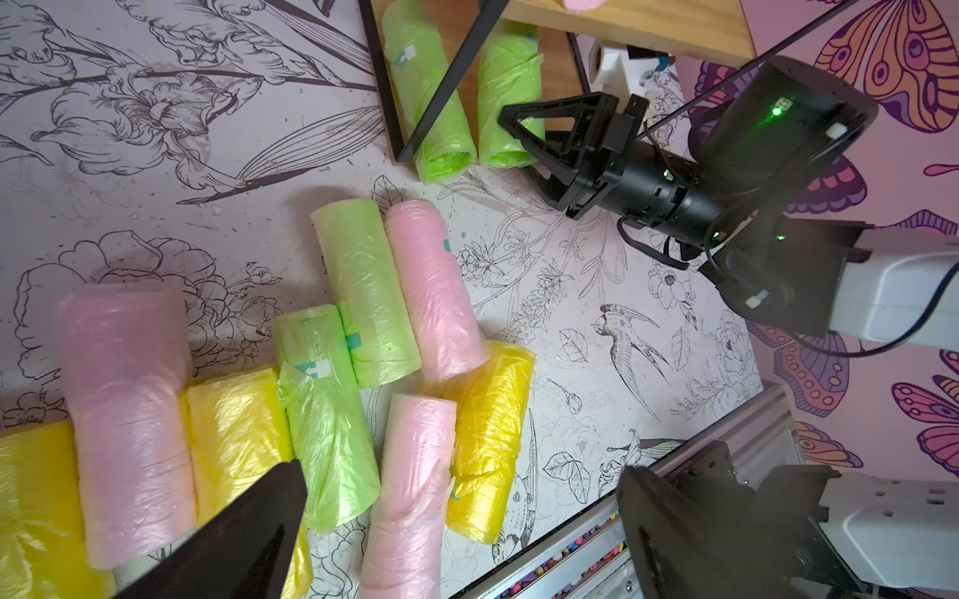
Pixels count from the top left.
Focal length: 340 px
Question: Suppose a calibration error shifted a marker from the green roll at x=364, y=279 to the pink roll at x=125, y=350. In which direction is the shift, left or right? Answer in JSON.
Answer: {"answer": "left"}

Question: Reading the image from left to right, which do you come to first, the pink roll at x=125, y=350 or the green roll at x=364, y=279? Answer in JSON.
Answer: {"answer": "the pink roll"}

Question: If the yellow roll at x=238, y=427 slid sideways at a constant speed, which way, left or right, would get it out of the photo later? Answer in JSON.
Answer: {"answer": "right"}

